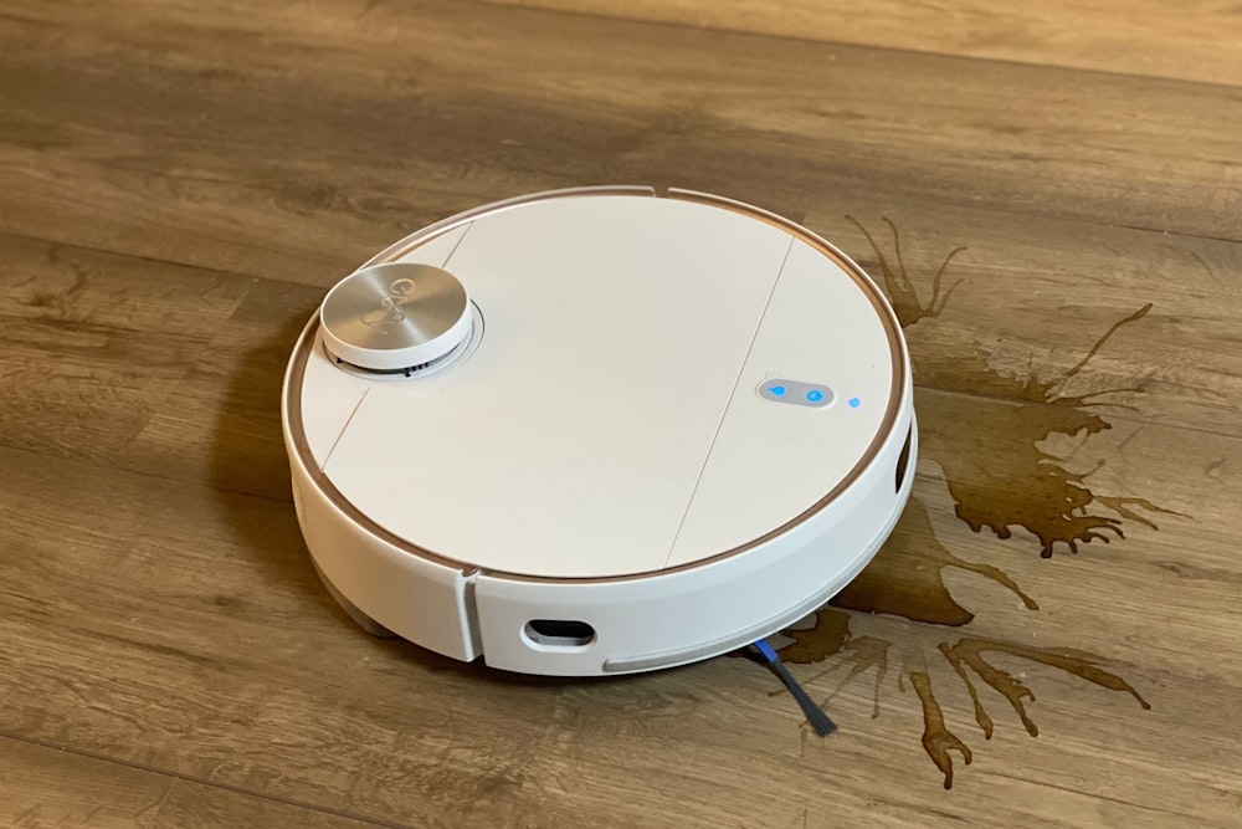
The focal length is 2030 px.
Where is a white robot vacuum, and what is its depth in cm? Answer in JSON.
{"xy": [600, 431], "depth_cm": 112.6}
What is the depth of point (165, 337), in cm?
134.4
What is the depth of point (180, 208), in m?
1.462
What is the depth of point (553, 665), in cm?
109.4
